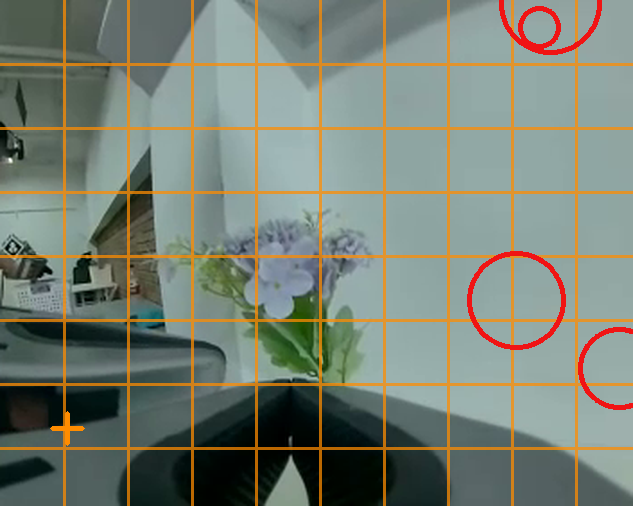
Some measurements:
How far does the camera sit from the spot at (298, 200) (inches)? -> 18 in
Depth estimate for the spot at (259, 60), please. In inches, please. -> 16 in
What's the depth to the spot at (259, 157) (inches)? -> 16 in
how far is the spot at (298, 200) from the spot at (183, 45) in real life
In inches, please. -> 16 in
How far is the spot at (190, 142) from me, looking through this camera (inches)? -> 17 in
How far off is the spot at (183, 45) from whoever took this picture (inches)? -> 17 in
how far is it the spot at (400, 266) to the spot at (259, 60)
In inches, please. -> 17 in
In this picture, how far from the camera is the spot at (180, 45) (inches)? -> 18 in
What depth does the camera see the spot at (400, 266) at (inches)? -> 16 in
